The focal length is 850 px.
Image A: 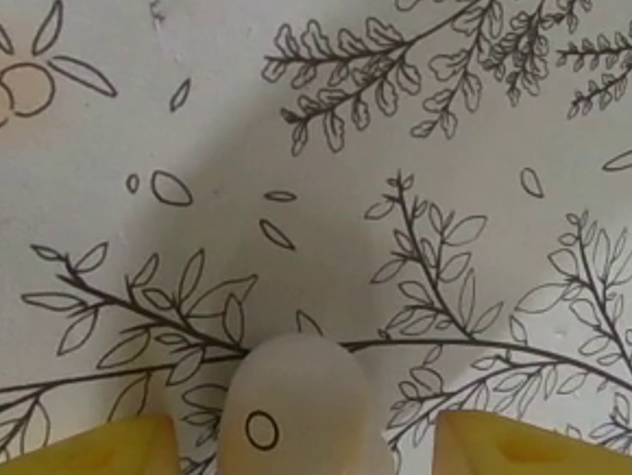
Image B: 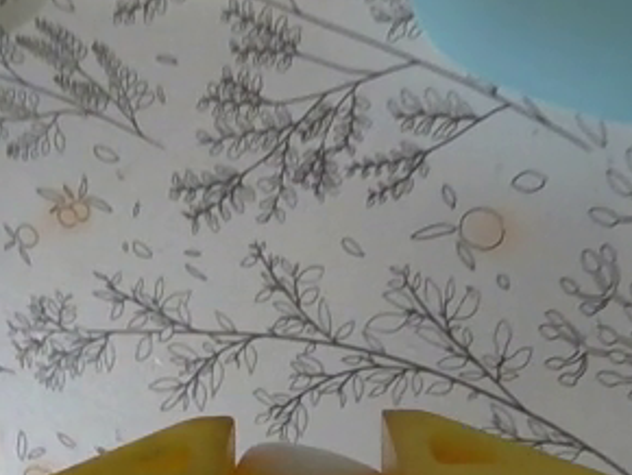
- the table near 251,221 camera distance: 19.1 centimeters
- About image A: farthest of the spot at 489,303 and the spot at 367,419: The spot at 489,303
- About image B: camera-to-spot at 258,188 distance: 18.9 centimeters
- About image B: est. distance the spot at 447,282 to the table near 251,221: 4.5 centimeters
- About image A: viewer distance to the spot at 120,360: 9.0 centimeters
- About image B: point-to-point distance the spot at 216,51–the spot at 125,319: 6.8 centimeters
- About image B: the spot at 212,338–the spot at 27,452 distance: 6.3 centimeters
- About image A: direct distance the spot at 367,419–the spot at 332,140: 3.0 centimeters
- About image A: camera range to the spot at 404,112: 9.7 centimeters
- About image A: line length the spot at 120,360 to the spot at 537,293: 5.9 centimeters
